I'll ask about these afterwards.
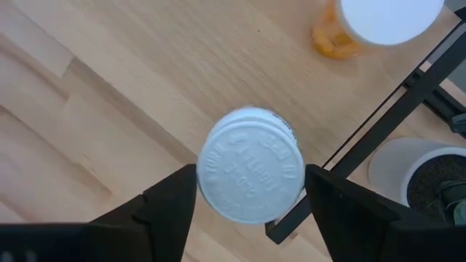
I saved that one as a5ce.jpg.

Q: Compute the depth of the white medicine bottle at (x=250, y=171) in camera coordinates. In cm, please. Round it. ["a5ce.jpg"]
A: 10
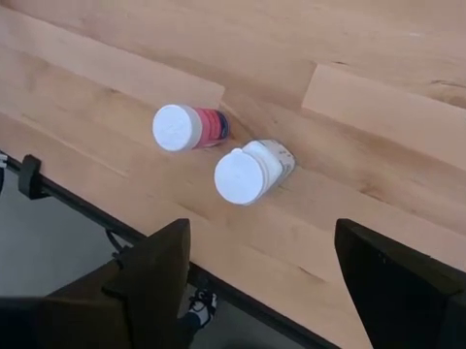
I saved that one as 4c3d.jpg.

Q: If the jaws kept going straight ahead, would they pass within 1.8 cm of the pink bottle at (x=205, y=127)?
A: No.
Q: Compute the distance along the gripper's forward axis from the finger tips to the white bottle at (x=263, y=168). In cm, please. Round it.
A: 12
